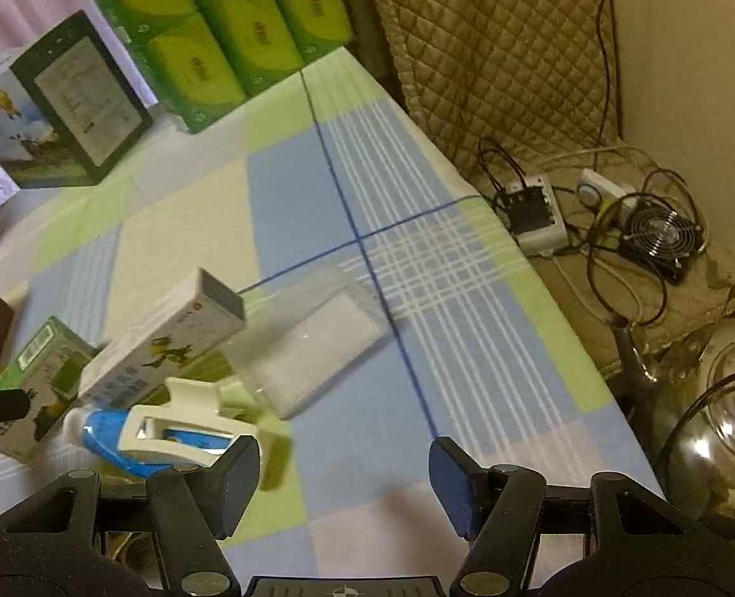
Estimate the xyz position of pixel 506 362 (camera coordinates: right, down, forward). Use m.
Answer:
(0.076, 0.034, 0.253)

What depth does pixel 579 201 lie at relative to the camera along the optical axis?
711 millimetres

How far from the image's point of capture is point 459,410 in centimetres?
24.4

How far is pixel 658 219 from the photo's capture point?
0.620m

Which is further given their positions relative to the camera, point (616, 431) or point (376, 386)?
point (376, 386)

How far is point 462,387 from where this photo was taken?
25.1 cm

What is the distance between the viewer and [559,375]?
23.9 centimetres

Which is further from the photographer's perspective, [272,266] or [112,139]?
[112,139]

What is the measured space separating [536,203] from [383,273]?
44.9 cm

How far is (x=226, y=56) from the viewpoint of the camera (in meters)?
0.484

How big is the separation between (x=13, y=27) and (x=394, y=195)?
149.4 cm

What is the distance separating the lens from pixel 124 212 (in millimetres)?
461

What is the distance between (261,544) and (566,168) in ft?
2.495

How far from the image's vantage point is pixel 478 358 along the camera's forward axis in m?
0.259

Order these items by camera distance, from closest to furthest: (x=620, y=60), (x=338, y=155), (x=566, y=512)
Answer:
1. (x=566, y=512)
2. (x=338, y=155)
3. (x=620, y=60)

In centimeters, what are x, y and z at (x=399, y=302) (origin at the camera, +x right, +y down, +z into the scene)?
(2.0, 0.3, 29.7)

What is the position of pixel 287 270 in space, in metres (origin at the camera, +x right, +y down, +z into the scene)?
(-0.057, -0.020, 0.340)

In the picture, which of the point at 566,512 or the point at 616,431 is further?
the point at 616,431

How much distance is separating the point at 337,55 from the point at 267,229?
305mm

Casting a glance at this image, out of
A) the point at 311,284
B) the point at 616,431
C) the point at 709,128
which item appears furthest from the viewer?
the point at 709,128

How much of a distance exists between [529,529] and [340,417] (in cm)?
19.7

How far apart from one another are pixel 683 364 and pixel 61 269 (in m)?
0.638

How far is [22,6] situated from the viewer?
3.135 feet
